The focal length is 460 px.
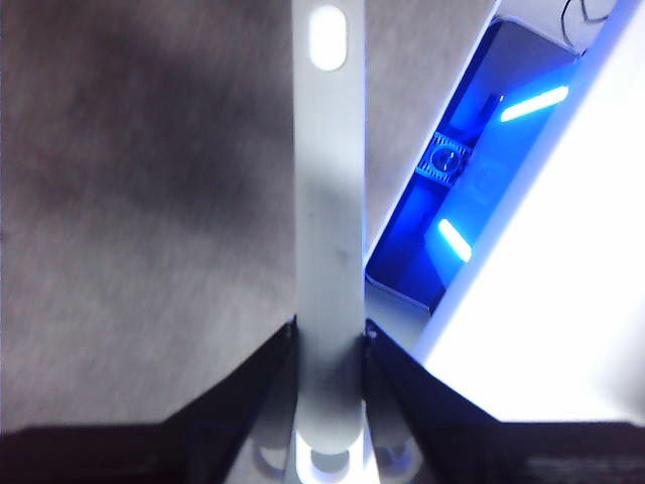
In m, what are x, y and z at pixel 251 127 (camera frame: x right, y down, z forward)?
(-0.033, -0.049, 0.195)

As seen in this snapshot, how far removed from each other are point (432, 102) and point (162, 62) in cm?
11.3

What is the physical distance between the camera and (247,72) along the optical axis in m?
0.190

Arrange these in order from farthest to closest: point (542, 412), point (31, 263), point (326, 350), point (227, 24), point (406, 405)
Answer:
1. point (542, 412)
2. point (31, 263)
3. point (227, 24)
4. point (326, 350)
5. point (406, 405)

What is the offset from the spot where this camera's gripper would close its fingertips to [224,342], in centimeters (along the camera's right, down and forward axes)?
(-5.0, 2.0, 8.4)

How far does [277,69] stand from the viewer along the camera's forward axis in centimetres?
18.9

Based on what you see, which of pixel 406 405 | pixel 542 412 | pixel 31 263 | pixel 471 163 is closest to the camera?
pixel 406 405

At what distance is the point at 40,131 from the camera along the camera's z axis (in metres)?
0.194

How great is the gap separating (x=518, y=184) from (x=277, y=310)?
0.128 meters

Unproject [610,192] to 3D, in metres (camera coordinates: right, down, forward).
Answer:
(0.123, -0.022, 0.203)

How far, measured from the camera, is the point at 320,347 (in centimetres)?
11.5

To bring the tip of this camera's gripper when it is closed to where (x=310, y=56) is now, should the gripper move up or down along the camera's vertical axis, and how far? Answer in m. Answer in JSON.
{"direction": "up", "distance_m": 0.072}

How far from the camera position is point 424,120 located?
7.63 inches

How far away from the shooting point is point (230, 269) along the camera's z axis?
0.209m

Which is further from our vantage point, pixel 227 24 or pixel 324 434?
pixel 227 24

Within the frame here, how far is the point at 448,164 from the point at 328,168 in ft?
2.482

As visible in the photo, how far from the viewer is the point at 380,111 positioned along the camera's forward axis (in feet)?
0.633

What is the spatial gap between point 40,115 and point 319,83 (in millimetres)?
145

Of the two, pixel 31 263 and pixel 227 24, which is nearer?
pixel 227 24

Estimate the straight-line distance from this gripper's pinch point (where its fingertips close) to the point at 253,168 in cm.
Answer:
9.4

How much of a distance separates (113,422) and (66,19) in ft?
0.603

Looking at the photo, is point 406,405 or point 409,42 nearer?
point 406,405

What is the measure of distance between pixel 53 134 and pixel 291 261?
0.114m

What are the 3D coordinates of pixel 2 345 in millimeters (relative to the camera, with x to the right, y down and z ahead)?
(-155, 49, 217)

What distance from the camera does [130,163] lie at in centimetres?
19.8

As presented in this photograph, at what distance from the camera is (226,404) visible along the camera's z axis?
0.085 metres

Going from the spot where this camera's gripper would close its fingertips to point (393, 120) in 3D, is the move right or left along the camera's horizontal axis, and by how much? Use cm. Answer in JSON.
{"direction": "right", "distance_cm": 2.7}
